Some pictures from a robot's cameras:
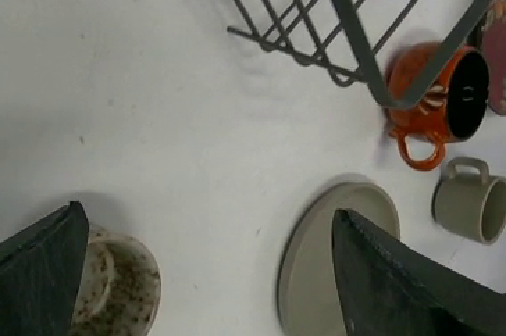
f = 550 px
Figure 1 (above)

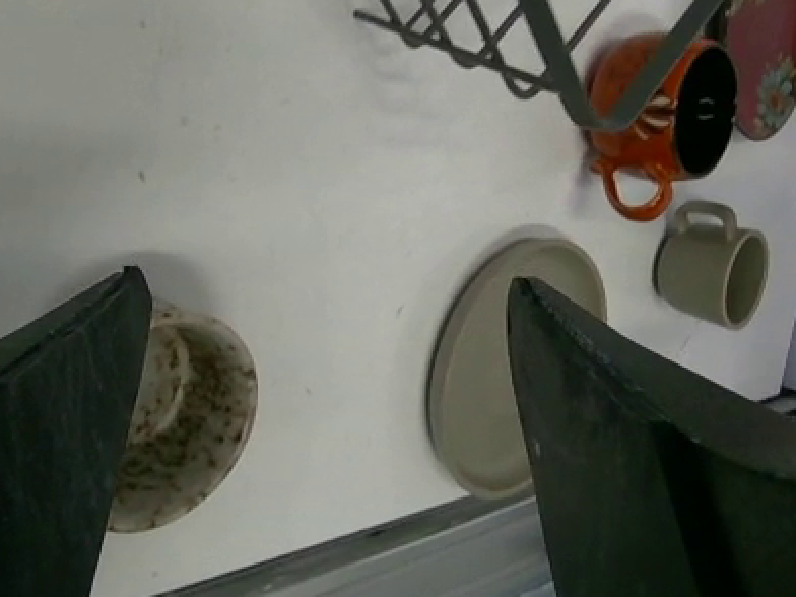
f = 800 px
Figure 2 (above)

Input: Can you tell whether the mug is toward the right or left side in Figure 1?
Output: Right
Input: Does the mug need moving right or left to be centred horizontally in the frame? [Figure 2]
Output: Left
